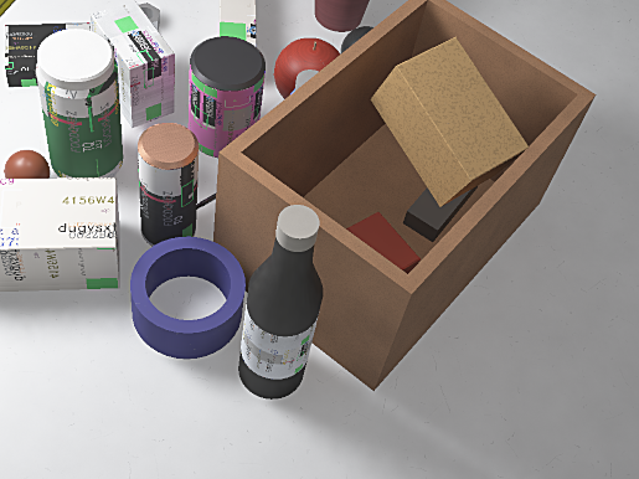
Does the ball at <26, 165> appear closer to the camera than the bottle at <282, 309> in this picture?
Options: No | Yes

No

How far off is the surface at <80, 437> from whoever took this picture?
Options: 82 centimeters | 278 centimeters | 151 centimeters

82 centimeters

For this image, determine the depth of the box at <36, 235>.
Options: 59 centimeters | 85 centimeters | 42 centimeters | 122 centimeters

85 centimeters

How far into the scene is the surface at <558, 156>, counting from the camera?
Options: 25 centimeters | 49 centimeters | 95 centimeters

95 centimeters

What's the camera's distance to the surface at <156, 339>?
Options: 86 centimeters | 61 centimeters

86 centimeters

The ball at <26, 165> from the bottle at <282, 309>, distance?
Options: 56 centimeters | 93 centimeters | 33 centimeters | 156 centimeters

33 centimeters

